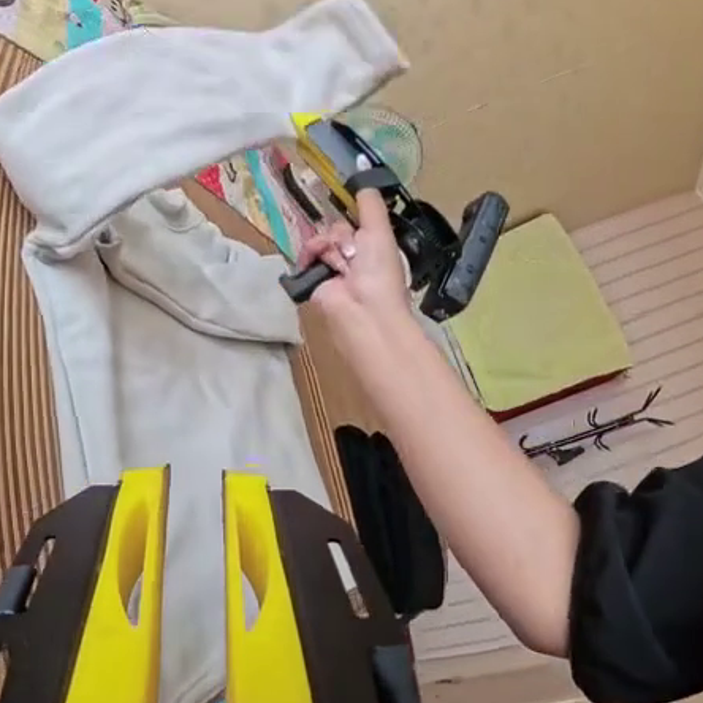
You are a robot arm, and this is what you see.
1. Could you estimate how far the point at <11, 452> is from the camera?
Roughly 0.245 metres.
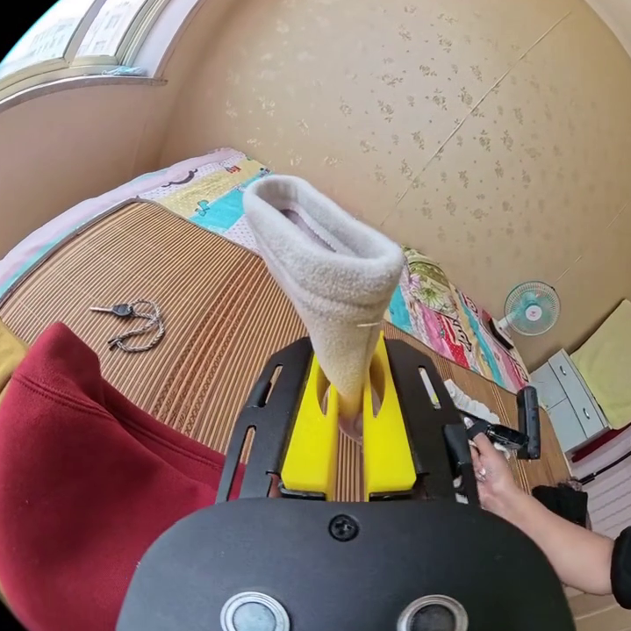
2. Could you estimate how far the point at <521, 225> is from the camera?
Roughly 1.190 metres.
